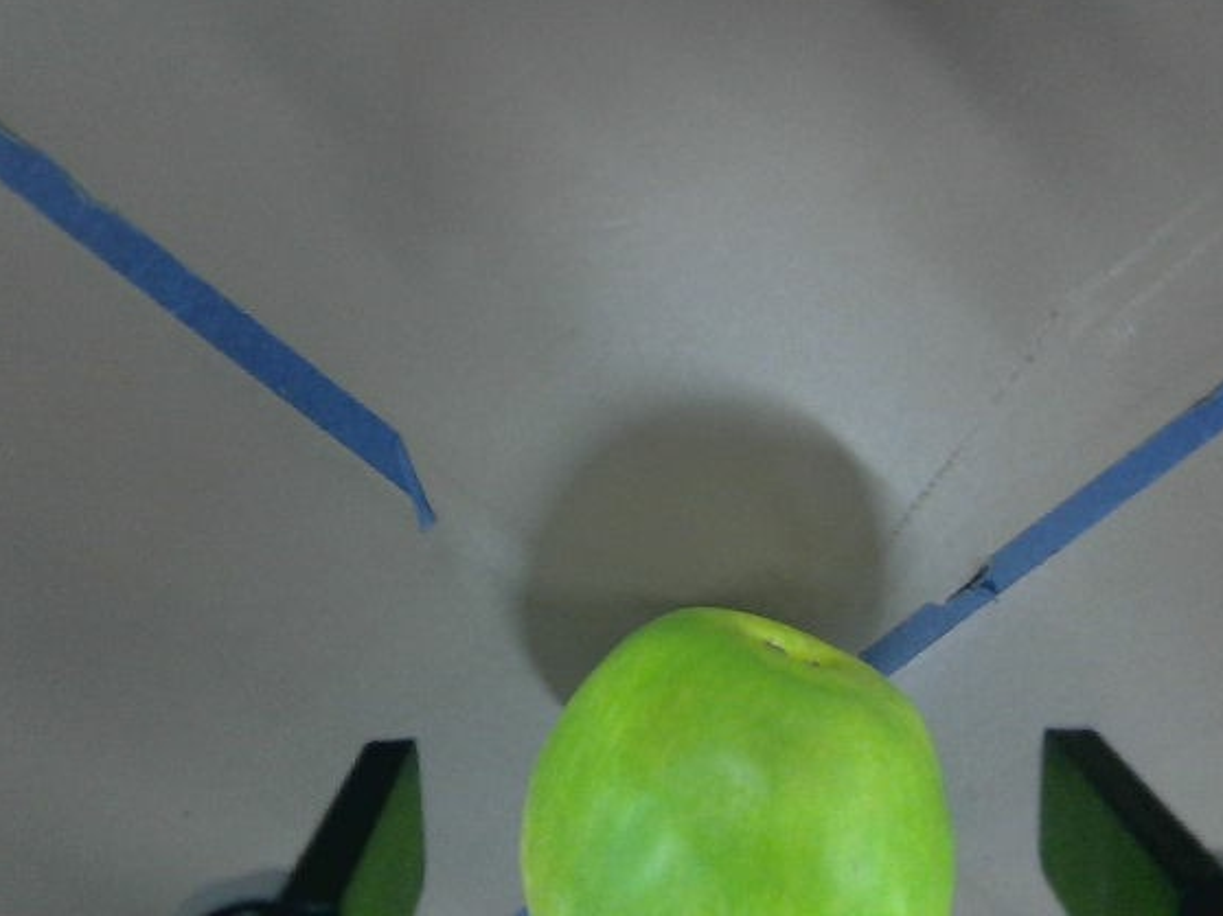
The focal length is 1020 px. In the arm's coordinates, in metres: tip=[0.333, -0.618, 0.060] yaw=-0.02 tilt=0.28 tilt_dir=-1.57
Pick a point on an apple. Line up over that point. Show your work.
Apple: pixel (737, 768)
Going straight down, the gripper lands at: (714, 670)
Error right in the image: about 0.003 m
Error up in the image: about -0.009 m
Image right, in the arm's axes = (cos(yaw), sin(yaw)) = (cos(-0.02), sin(-0.02)) = (1.000, -0.020)
Image up, in the arm's axes = (-sin(yaw), cos(yaw)) = (0.020, 1.000)
Move = error right * image right + error up * image up = 0.003 * (1.000, -0.020) + (-0.009) * (0.020, 1.000) = (0.003, -0.009) m
Target = tip + move = (0.333, -0.618) + (0.003, -0.009) = (0.336, -0.627) m
Length of the move = sqrt(0.003^2 + (-0.009)^2) = 0.009 m
Lined up already (within 0.02 m)? 0.009 < 0.02, so yes
